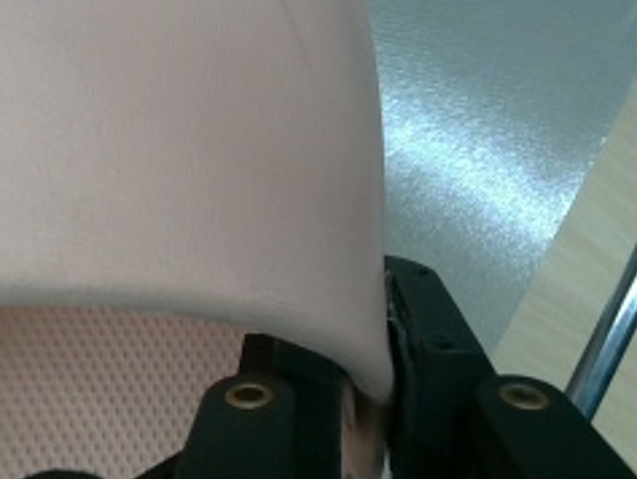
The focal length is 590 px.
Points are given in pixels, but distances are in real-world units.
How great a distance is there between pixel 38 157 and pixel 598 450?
67 millimetres

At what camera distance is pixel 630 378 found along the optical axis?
0.351 meters

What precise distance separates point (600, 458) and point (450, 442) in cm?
2.1

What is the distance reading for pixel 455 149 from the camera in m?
0.175

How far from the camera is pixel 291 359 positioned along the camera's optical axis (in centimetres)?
8.2

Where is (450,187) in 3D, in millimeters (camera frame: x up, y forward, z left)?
(15, 173, -38)

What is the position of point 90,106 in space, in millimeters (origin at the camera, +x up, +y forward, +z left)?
(15, 65, 25)

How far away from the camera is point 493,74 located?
7.06 inches

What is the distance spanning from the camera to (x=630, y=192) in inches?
14.65

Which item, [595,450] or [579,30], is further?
[579,30]

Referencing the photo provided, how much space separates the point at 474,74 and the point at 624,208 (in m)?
0.241

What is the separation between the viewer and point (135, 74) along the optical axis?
6.9cm

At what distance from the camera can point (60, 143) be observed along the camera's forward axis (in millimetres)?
62

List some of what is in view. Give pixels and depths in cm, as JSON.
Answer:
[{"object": "pink strap", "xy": [71, 135], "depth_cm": 6.3}]

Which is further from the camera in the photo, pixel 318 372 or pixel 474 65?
pixel 474 65

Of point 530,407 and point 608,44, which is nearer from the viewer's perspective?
point 530,407

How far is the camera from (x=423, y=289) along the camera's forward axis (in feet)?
0.324

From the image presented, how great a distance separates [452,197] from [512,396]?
105 mm
